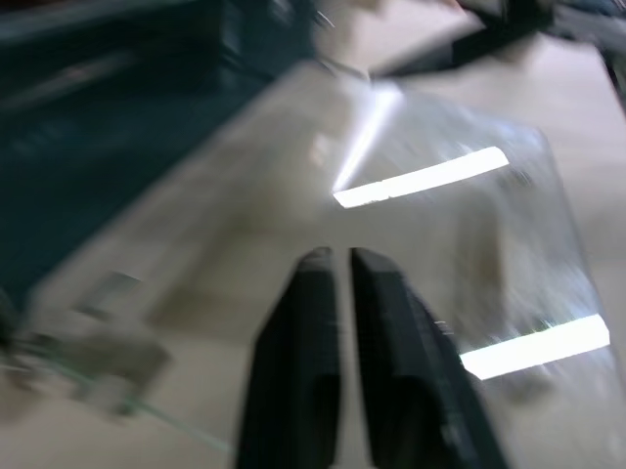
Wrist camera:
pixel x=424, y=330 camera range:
67 millimetres
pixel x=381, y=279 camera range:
76 millimetres
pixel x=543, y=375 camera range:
139 millimetres
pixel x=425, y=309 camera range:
73 millimetres
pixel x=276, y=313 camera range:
74 millimetres
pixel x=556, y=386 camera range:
137 millimetres
